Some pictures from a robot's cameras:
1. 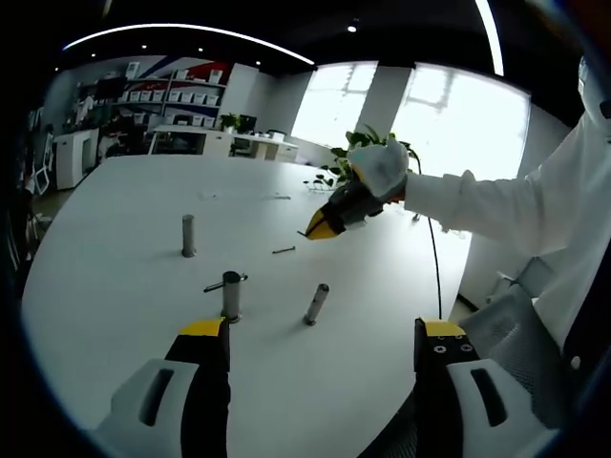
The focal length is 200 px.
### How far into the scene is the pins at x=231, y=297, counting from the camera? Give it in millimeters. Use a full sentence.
Looking through the camera, the pins at x=231, y=297 are about 190 millimeters away.

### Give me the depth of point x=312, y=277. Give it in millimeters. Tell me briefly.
The camera is separated from point x=312, y=277 by 335 millimeters.

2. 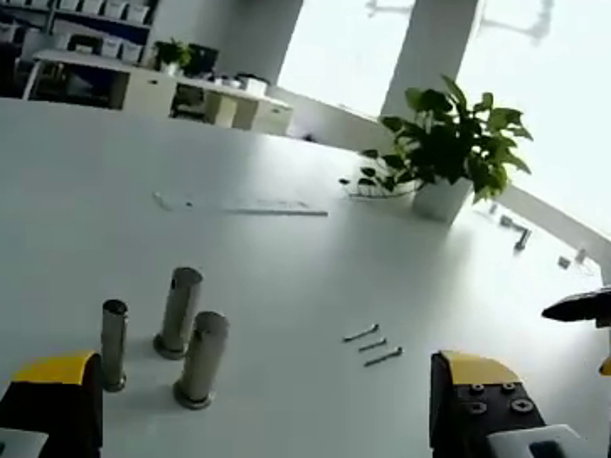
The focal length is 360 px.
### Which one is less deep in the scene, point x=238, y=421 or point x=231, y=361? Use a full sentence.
When point x=238, y=421 and point x=231, y=361 are compared by distance to the camera, the closer is point x=238, y=421.

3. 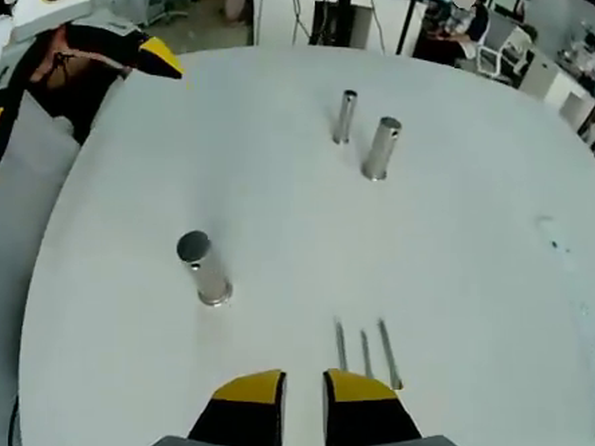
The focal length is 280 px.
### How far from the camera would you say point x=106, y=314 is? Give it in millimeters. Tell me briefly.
The range from the camera to point x=106, y=314 is 173 millimeters.

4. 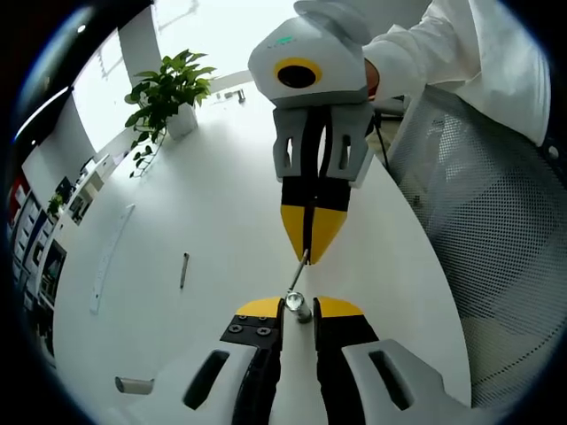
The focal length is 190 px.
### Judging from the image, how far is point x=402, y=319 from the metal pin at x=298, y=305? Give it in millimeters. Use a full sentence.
The actual distance between point x=402, y=319 and the metal pin at x=298, y=305 is close to 112 millimeters.

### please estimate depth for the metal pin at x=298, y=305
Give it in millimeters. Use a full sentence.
The distance from the camera to the metal pin at x=298, y=305 is 117 millimeters.

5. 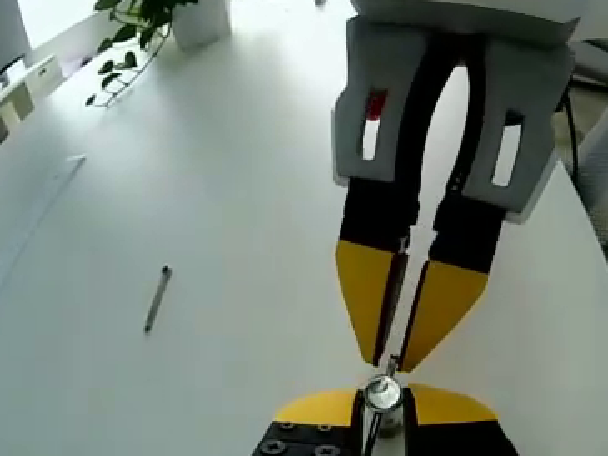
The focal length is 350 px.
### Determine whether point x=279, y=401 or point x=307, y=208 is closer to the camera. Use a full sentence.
Of point x=307, y=208 and point x=279, y=401, the one nearer the lens is point x=279, y=401.

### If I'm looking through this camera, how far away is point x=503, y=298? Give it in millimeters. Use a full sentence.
From the viewpoint of this photo, point x=503, y=298 is 183 millimeters away.

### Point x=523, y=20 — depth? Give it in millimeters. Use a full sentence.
The estimated depth of point x=523, y=20 from the camera is 74 millimeters.

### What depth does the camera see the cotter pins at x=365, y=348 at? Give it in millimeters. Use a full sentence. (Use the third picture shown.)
The cotter pins at x=365, y=348 appear at a camera distance of 176 millimeters.

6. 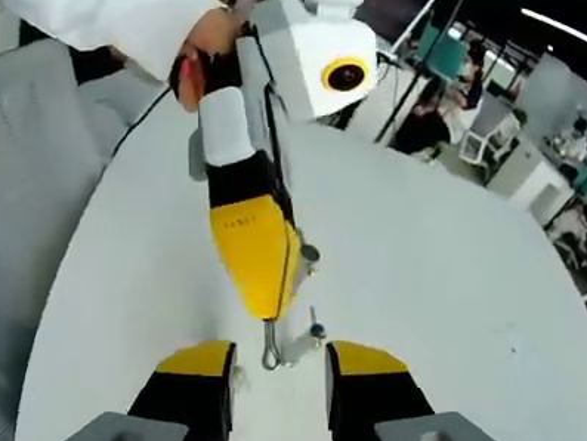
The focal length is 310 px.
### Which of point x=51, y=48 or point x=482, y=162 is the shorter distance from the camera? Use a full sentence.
Looking at point x=51, y=48 and point x=482, y=162, the camera sits closer to point x=51, y=48.

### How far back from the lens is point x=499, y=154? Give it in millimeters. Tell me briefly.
The z-distance from the camera to point x=499, y=154 is 2862 millimeters.

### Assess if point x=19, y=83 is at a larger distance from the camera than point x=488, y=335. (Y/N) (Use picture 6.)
N

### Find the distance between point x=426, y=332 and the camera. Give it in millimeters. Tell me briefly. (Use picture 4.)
In camera coordinates, point x=426, y=332 has a depth of 125 millimeters.

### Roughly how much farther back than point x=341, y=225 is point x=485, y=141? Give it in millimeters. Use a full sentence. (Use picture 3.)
The depth gap between point x=341, y=225 and the farther point x=485, y=141 is 116 millimeters.

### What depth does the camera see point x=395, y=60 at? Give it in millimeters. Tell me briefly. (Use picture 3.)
Looking through the camera, point x=395, y=60 is about 489 millimeters away.

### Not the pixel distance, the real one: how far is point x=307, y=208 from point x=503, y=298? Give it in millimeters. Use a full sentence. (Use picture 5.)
The vector from point x=307, y=208 to point x=503, y=298 has a length of 152 millimeters.

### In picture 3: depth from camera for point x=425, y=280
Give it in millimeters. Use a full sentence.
The distance from the camera to point x=425, y=280 comes out to 210 millimeters.

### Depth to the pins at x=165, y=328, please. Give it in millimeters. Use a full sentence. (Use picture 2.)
The pins at x=165, y=328 appear at a camera distance of 216 millimeters.

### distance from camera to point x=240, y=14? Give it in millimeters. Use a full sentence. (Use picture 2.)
From where the picture was taken, point x=240, y=14 is about 4808 millimeters away.

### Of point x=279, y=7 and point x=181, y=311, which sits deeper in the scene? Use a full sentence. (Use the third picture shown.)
Comparing how far point x=279, y=7 and point x=181, y=311 are from the camera, the farther is point x=279, y=7.

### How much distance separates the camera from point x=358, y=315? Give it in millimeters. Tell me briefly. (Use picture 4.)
Point x=358, y=315 has a depth from the camera of 80 millimeters.

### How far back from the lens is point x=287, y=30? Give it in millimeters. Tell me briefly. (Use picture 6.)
Point x=287, y=30 lies at roughly 134 millimeters from the camera.

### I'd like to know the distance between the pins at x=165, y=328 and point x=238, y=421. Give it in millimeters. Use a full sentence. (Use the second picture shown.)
The direct distance between the pins at x=165, y=328 and point x=238, y=421 works out to 77 millimeters.

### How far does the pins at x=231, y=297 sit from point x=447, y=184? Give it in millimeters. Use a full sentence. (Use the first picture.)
The estimated distance from the pins at x=231, y=297 to point x=447, y=184 is 335 millimeters.

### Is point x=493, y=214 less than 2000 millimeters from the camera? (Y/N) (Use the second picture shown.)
Y

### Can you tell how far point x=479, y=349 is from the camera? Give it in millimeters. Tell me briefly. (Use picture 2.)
Looking through the camera, point x=479, y=349 is about 367 millimeters away.

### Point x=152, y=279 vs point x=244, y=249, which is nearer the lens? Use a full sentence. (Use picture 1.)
Between point x=152, y=279 and point x=244, y=249, the lens is nearest to point x=152, y=279.

